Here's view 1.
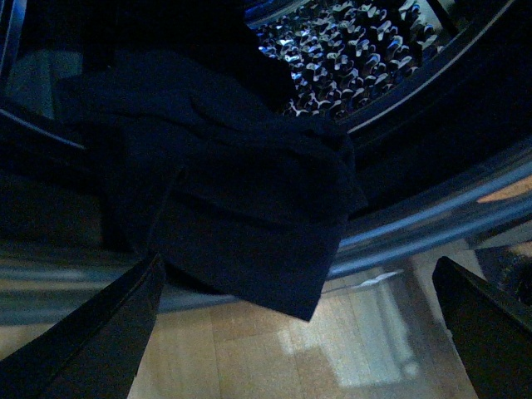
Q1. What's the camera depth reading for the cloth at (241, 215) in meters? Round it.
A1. 0.23m

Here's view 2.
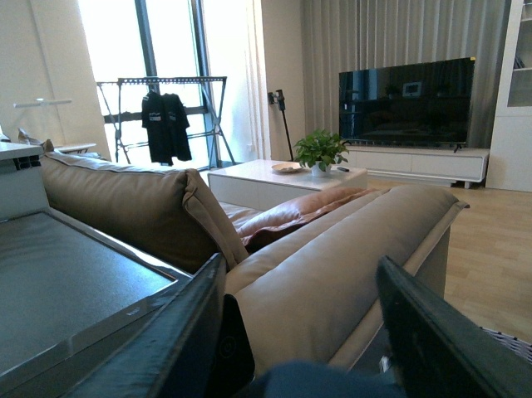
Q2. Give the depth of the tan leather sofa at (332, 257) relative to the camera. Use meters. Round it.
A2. 0.65m

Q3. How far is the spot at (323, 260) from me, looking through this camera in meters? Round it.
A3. 0.64m

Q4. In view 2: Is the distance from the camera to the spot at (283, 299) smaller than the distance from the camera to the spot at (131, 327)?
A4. no

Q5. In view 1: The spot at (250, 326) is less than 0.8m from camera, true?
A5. yes

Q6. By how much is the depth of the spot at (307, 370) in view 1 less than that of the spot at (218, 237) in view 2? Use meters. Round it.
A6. 0.18m

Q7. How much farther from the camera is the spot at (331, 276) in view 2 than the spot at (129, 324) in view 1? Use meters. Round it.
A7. 0.52m

